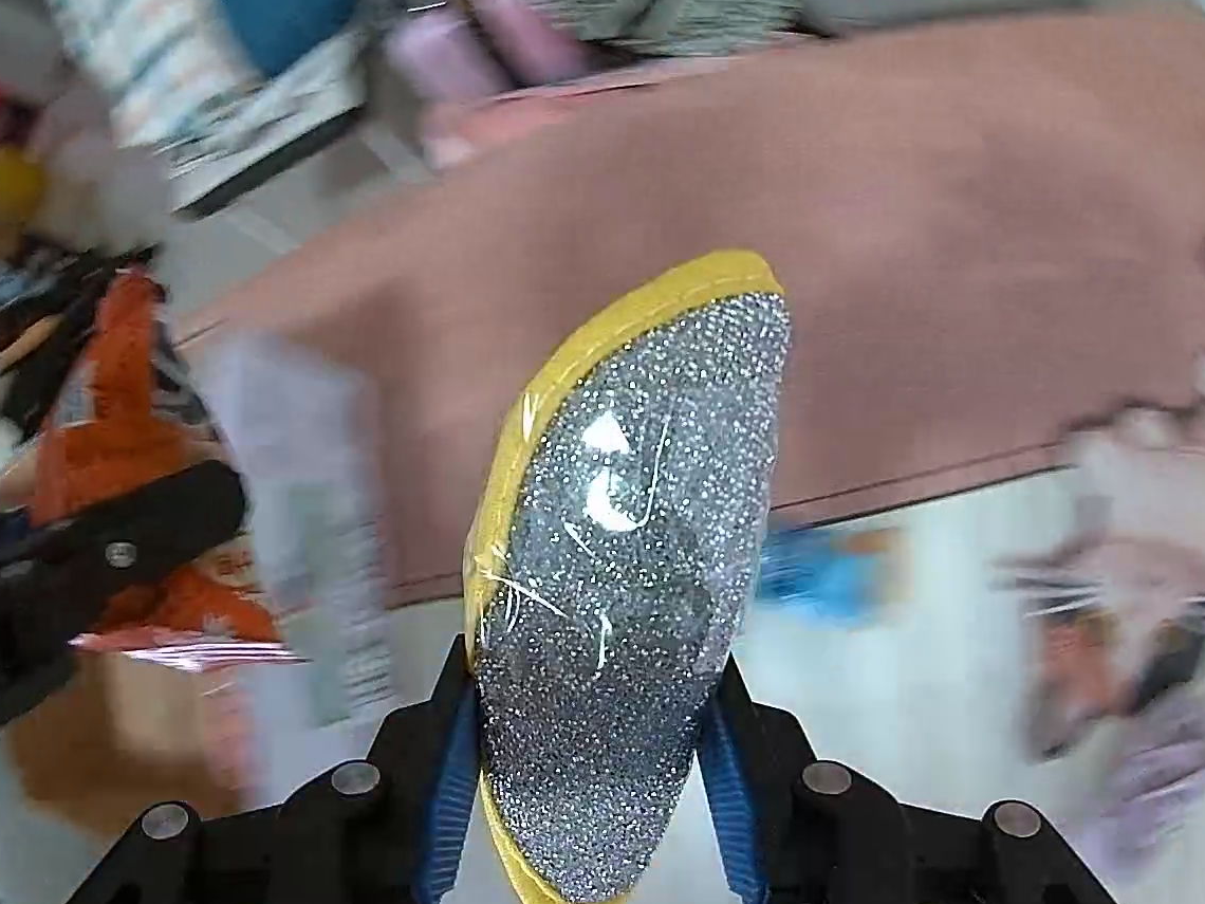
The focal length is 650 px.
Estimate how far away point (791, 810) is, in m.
0.071
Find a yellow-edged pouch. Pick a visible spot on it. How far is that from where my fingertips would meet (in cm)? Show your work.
Where the fingertips would meet: at (592, 665), depth ≈ 12.9 cm
Yellow-edged pouch: at (613, 543), depth ≈ 9.0 cm
Forward = object depth - fingertip depth = 9.0 - 12.9 = -3.9 cm
Right of the fingertips ≈ 0.3 cm
Down from the fingertips ≈ -2.9 cm
Distance = √(forward² + right² + down²) = √((-3.9)² + 0.3² + (-2.9)²) = 4.9 cm
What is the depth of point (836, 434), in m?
0.263
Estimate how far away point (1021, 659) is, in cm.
22.4
